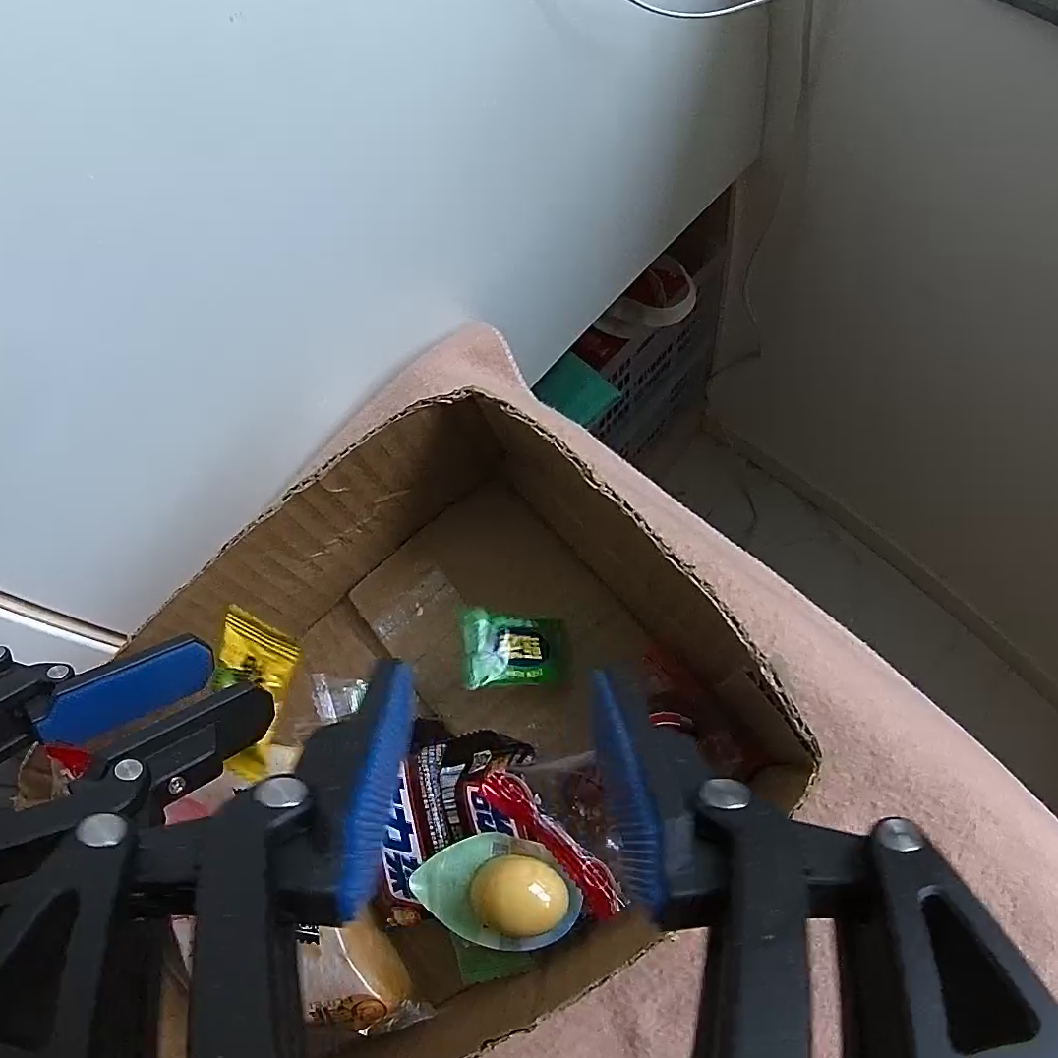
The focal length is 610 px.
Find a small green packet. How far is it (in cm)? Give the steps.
Position in the image: (504, 651)
Edge pixels: (464, 649), (564, 643)
Span in pixels = √((564 - 464)² + (649 - 643)²) = 100 px
Actual span ≈ 3.5 cm
Distance from the camera = focal length · actual span / span in pixels = 610 · 3.5 / 100 = 21.4 cm
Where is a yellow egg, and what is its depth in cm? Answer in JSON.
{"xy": [516, 891], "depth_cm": 15.1}
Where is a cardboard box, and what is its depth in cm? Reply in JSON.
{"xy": [461, 500], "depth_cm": 24.1}
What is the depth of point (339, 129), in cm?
18.9
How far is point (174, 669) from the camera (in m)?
0.152
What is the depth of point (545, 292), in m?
0.360
